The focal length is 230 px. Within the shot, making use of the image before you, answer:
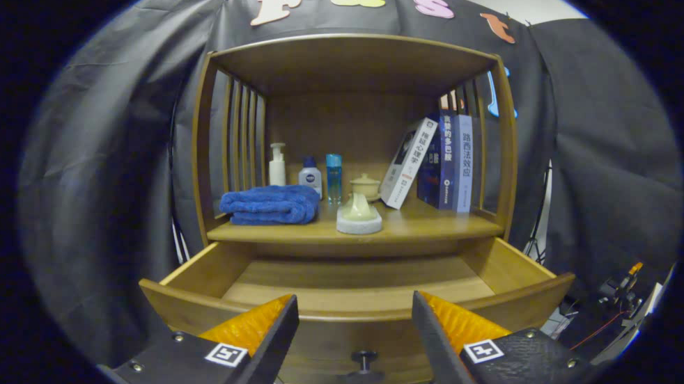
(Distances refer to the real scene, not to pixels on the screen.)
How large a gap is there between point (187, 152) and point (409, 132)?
0.718 metres

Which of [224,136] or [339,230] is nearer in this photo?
[339,230]

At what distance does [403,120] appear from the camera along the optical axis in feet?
2.128

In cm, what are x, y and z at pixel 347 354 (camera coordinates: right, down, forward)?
(0.2, 17.8, 16.6)

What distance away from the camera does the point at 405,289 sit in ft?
1.164

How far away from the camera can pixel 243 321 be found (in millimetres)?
95

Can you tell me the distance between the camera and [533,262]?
0.224m

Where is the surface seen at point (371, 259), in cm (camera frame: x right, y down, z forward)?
(6.4, 16.9, 47.4)

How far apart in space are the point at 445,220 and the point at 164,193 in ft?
2.820

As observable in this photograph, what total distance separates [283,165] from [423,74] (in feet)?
1.471

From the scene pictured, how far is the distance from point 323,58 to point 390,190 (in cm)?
37.3

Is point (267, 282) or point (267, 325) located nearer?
point (267, 325)

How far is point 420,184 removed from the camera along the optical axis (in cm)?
62.4

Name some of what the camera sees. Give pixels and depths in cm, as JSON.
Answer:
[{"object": "folded blue towel", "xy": [271, 204], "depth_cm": 37.9}, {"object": "lidded cream jar", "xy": [366, 186], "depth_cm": 56.6}, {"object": "white pump bottle", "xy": [278, 165], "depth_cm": 59.4}, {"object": "small white bottle", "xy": [309, 177], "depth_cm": 60.0}, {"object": "countertop", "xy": [435, 228], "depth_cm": 35.7}]

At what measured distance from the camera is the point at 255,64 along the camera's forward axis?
383 mm

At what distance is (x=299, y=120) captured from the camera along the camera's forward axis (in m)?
0.648

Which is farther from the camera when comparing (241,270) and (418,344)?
(241,270)

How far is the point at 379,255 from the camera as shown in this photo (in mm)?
482
